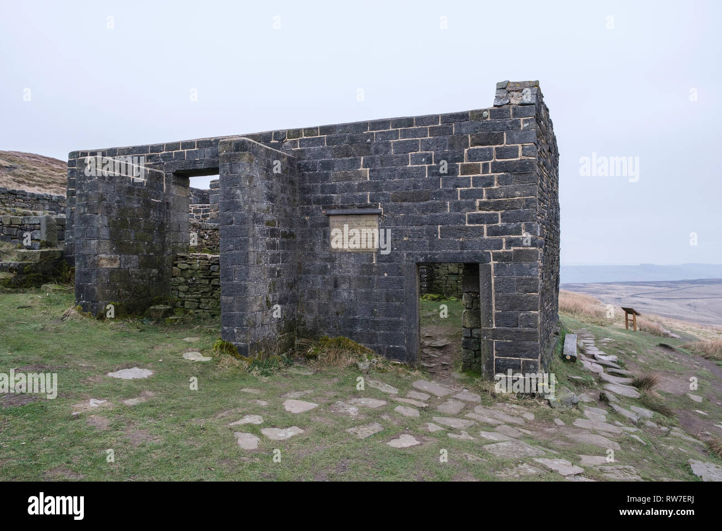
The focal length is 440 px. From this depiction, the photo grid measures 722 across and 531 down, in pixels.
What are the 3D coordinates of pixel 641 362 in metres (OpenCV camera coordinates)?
(7.04, 2.45, 11.09)

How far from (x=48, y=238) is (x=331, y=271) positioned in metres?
8.71

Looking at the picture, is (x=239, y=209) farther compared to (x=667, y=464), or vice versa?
(x=239, y=209)

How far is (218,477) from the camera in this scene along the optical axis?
3.69m

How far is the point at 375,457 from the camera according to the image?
4359mm

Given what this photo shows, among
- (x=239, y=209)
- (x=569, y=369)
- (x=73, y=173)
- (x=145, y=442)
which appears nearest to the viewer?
(x=145, y=442)

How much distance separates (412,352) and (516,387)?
1807 millimetres

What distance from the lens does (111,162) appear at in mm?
8883

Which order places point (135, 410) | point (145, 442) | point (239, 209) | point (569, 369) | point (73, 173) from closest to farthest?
1. point (145, 442)
2. point (135, 410)
3. point (239, 209)
4. point (569, 369)
5. point (73, 173)

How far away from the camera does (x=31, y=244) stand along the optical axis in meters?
12.0

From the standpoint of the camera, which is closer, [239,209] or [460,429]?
[460,429]

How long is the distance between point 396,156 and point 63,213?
15.0 meters

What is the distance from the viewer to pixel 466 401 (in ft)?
22.4

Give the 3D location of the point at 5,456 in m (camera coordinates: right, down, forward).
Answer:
(-2.97, 1.60, 3.70)

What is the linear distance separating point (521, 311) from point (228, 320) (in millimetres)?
4744

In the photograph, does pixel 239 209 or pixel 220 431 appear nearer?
pixel 220 431

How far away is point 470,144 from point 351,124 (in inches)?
89.7

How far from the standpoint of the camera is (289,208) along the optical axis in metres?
8.45

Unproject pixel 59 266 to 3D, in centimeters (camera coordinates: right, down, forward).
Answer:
(-780, 2, 1141)

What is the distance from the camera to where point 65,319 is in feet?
27.7

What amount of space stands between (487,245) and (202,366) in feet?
16.3

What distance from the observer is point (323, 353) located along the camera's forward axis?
8086 mm

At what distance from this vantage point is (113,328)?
8.30 meters
